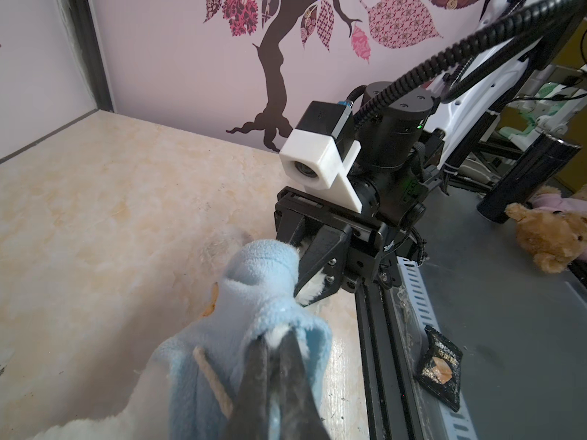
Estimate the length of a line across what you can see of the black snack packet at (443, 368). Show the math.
Physical span ≈ 5.7 cm
Endpoints: (418, 367), (460, 369)
Span in the image = √((460 - 418)² + (369 - 367)²) = 42 px
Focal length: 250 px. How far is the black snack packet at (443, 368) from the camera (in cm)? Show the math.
Distance = focal length × physical span / span in the image = 250 × 5.7 / 42 = 33.9 cm
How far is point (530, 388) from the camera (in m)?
0.342
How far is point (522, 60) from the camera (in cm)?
33.5
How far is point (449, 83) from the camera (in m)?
0.290
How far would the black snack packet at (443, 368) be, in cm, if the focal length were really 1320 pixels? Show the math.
Distance = focal length × physical span / span in the image = 1320 × 5.7 / 42 = 179.1 cm
